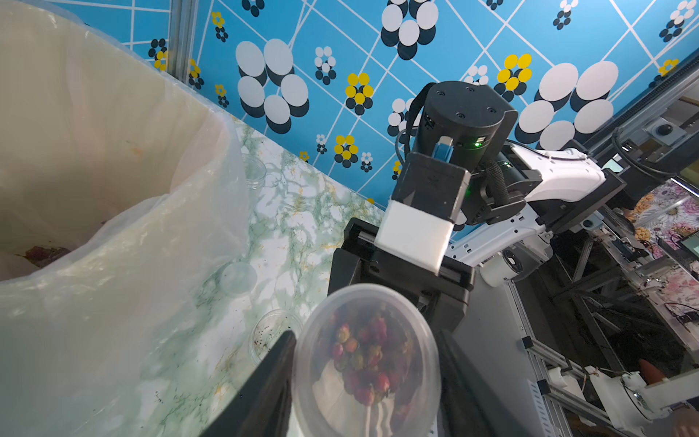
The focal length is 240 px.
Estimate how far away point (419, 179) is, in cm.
11.6
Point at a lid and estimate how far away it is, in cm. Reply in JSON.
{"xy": [365, 381], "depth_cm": 8.3}
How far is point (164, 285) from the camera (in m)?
0.16
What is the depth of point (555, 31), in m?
0.53
